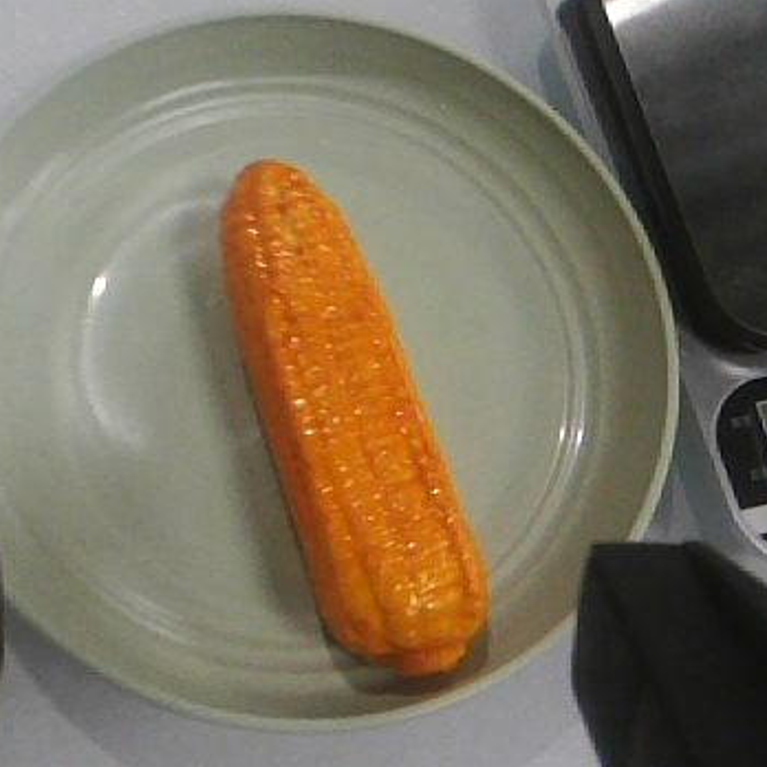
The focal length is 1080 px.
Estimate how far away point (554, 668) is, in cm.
28.8
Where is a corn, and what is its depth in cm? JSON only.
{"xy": [393, 556], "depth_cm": 24.6}
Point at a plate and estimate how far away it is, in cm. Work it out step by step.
Position in the image: (89, 424)
Edge pixels: (63, 647), (522, 91)
Apparent size = sqrt((522 - 63)^2 + (647 - 91)^2) = 721 px
Real size: about 19.8 cm
Distance from the camera = focal length * real size / apparent size = 1080 * 19.8 / 721 = 29.7 cm
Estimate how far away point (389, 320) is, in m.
0.27
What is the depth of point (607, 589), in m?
0.10
